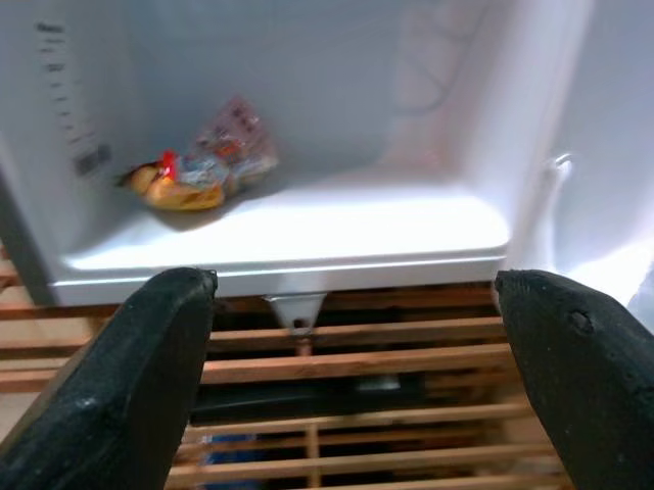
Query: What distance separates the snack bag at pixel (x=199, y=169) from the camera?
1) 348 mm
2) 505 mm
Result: 1
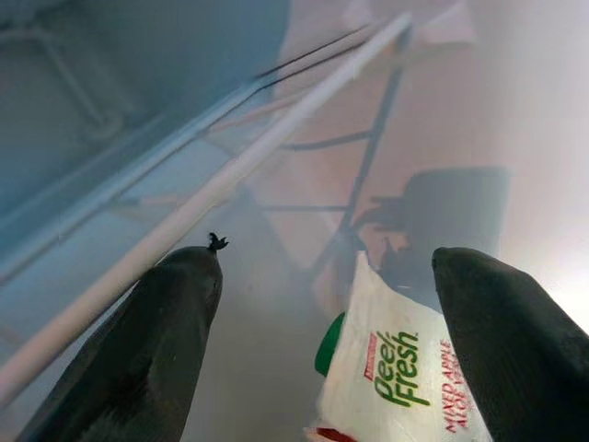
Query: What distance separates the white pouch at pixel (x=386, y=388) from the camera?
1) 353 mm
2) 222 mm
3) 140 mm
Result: 3
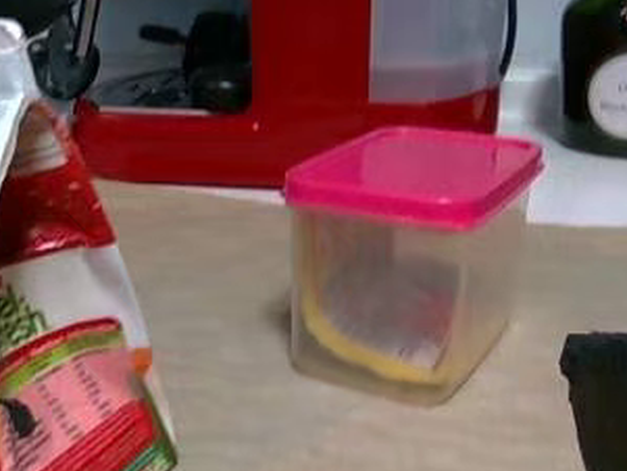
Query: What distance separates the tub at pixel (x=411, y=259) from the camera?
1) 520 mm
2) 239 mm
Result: 2
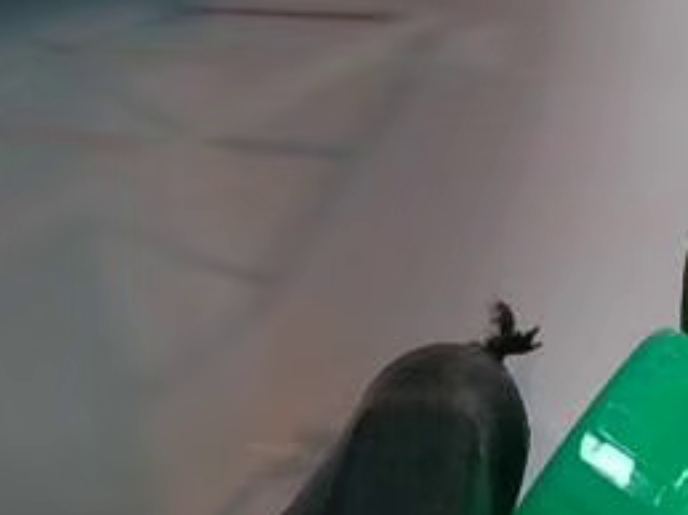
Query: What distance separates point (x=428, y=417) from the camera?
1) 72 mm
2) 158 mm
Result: 1
